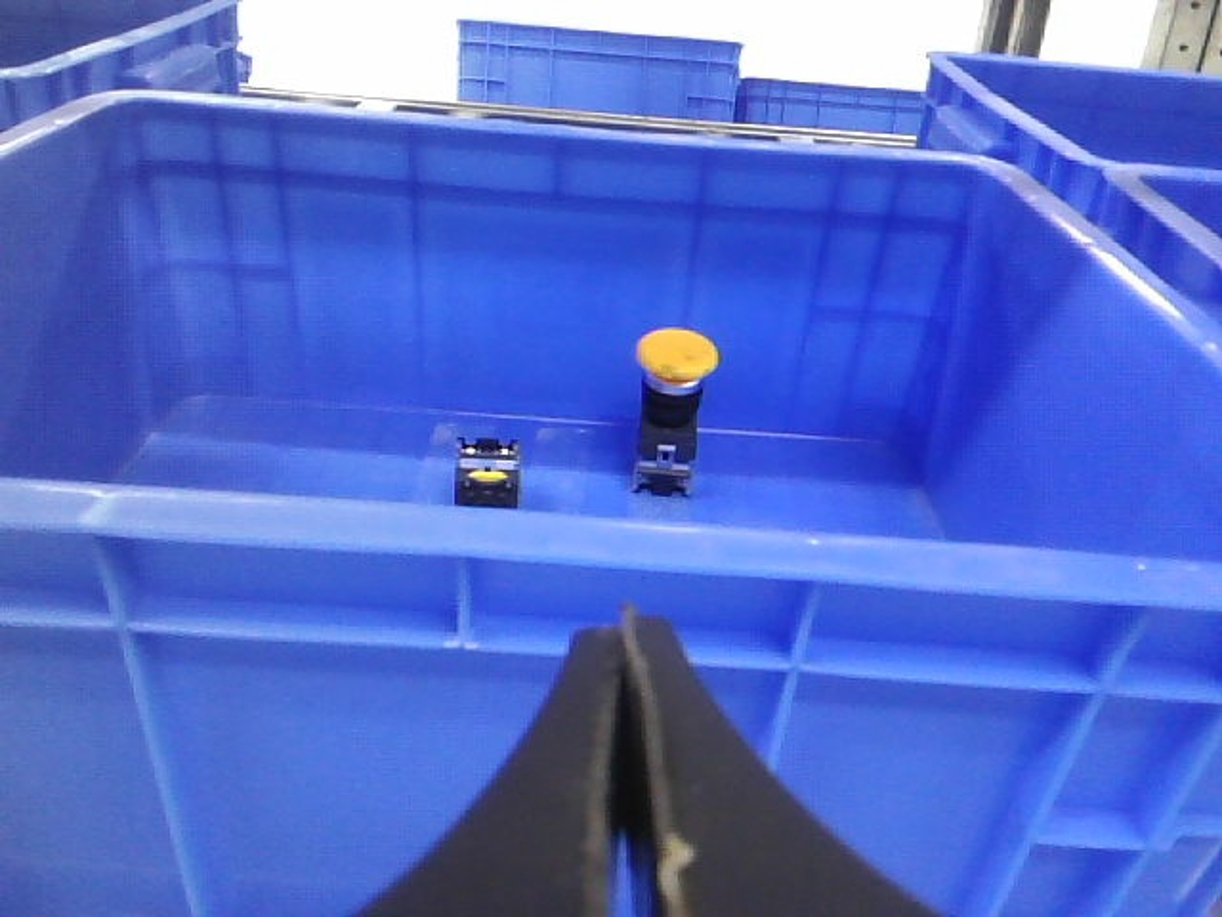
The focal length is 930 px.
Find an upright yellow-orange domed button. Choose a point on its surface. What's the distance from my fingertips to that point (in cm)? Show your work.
Where the fingertips would meet: at (623, 692), depth ≈ 11.7 cm
Upright yellow-orange domed button: at (676, 356), depth ≈ 42.0 cm
Ahead = object depth - fingertip depth = 42.0 - 11.7 = 30.3 cm
Right of the fingertips ≈ 2.6 cm
Down from the fingertips ≈ -6.9 cm
Straight-line distance = √(ahead² + right² + down²) = √(30.3² + 2.6² + (-6.9)²) = 31.2 cm
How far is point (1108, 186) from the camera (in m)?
0.423
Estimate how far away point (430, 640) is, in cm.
18.8
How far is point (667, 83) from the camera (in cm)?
117.7
